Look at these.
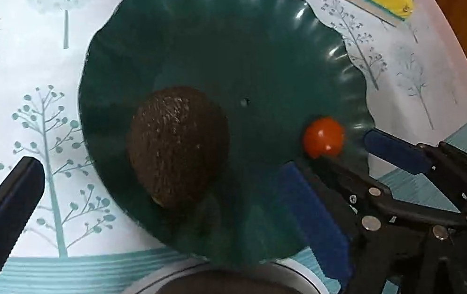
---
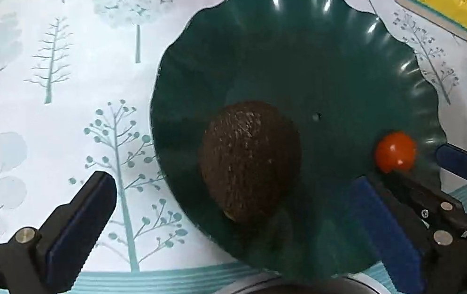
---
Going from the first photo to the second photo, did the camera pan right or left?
left
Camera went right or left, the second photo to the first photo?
right
